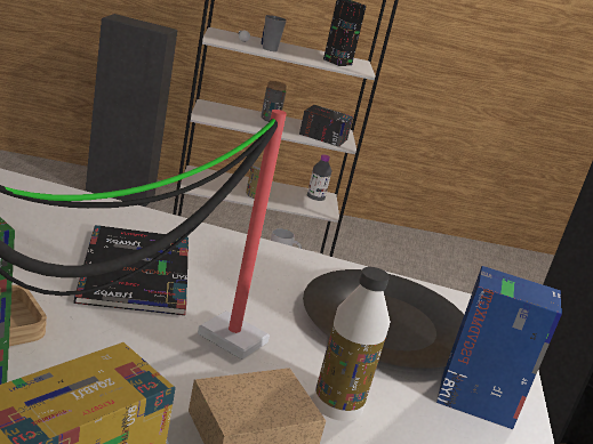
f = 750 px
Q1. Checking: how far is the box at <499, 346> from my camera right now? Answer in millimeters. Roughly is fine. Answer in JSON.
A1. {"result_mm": 859}

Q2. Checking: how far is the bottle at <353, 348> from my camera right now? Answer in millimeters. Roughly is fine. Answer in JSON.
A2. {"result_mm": 803}

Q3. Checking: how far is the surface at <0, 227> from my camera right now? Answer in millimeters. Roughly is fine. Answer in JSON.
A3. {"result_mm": 633}

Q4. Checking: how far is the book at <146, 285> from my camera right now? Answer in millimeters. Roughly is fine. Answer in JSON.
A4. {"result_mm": 997}

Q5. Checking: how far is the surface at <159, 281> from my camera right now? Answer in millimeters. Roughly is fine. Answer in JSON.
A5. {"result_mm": 1014}

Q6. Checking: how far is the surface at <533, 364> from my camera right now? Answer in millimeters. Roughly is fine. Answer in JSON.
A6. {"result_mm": 855}

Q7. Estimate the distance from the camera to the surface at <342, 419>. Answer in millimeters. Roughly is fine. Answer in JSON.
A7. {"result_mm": 842}

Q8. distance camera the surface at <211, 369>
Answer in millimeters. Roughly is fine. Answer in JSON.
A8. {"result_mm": 880}

